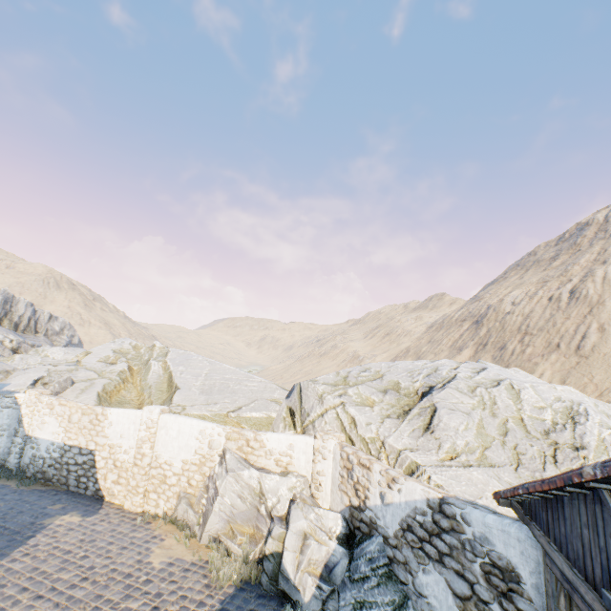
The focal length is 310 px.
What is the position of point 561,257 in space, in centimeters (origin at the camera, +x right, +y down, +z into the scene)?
(4840, -910, 5769)

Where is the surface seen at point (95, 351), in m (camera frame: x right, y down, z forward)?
(-16.08, 3.55, 23.44)

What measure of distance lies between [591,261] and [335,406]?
56.2m

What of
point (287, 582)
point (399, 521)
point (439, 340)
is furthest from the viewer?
point (439, 340)

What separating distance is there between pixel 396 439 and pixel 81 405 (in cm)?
1188

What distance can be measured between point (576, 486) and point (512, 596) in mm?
2633

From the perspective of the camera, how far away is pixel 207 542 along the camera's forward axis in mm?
8477

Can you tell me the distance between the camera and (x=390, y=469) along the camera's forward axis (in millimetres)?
6688

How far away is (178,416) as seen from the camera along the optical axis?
10.6 meters

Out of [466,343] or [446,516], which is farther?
[466,343]

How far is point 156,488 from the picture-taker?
10094 millimetres

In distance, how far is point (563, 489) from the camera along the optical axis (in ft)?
9.82

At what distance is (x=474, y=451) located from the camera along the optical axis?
817cm

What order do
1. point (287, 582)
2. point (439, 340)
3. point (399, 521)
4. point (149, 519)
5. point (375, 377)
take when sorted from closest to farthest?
point (399, 521), point (287, 582), point (149, 519), point (375, 377), point (439, 340)

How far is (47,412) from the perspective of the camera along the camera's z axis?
40.8ft

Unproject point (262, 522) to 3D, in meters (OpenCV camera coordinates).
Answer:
(-1.18, 5.89, 8.29)

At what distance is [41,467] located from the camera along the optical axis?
11.9m

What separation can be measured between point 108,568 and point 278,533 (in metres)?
4.07

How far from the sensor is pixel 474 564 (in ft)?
15.2

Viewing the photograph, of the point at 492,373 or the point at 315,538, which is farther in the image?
the point at 492,373

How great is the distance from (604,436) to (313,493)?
8473 mm

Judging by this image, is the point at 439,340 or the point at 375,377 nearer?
the point at 375,377

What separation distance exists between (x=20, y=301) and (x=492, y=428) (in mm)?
42948
